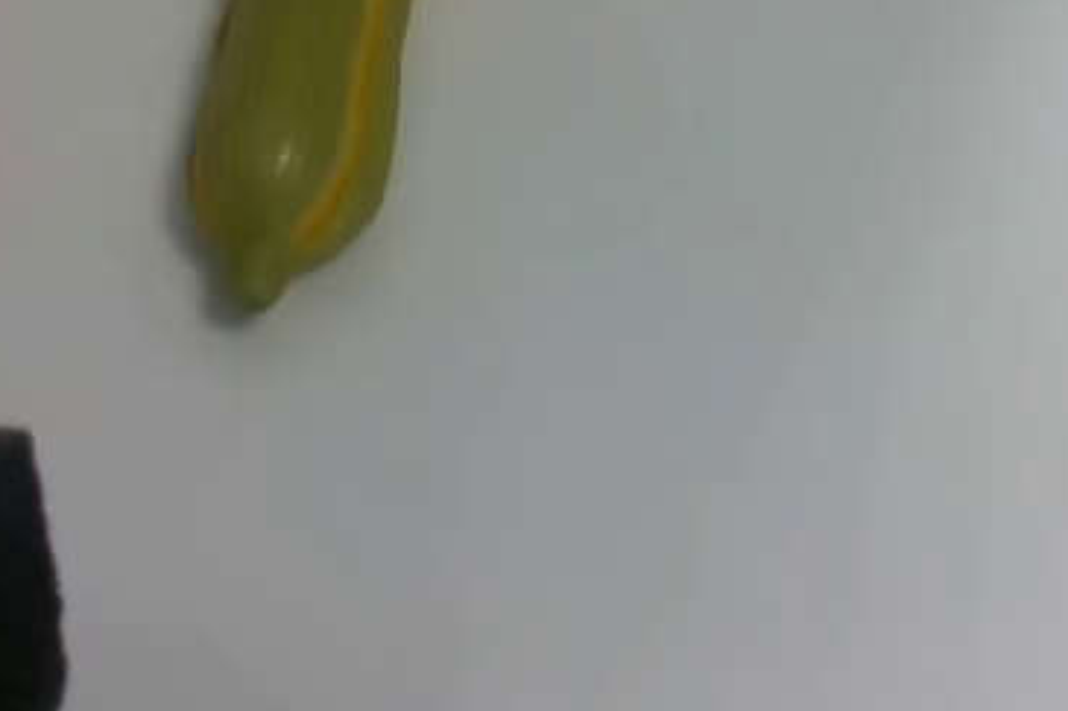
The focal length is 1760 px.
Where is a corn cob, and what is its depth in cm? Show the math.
Pixel: (314, 24)
Endpoints: (220, 11), (402, 44)
Size in the image = √((402 - 220)² + (44 - 11)²) = 185 px
Real size ≈ 4.8 cm
Distance from the camera = focal length × real size / size in the image = 1760 × 4.8 / 185 = 45.7 cm
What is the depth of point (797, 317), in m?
0.47
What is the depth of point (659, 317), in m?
0.47
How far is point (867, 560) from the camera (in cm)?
43.0
